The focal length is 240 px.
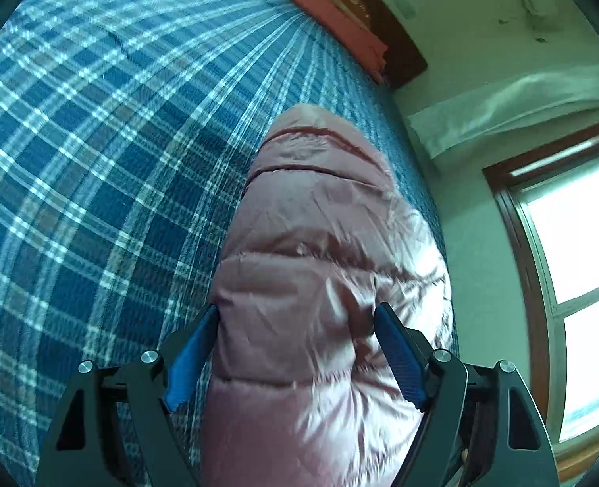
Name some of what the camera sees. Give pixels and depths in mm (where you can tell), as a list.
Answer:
- bed (79, 185)
- dark headboard (400, 47)
- pink puffer jacket (317, 265): 107 mm
- salmon-pink pillow (337, 23)

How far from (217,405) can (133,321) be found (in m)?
0.066

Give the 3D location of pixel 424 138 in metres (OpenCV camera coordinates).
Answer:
(0.453, -0.383, 0.753)

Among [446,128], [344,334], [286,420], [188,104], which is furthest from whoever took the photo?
[446,128]

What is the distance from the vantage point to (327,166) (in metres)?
0.132

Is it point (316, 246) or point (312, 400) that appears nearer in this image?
point (312, 400)

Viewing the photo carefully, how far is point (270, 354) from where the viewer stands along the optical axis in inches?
3.73

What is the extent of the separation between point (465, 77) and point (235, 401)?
6.159ft

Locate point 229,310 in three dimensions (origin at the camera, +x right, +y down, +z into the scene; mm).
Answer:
(-32, 30, 105)

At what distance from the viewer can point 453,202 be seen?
89.3 centimetres

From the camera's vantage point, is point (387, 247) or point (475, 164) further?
point (475, 164)

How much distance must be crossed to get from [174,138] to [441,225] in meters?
1.015

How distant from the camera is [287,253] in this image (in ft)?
0.361

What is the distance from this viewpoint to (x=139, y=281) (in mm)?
119

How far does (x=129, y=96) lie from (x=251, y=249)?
0.161 meters

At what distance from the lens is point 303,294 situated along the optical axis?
0.101 meters

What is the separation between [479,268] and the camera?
73.3 centimetres

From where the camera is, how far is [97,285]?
98mm
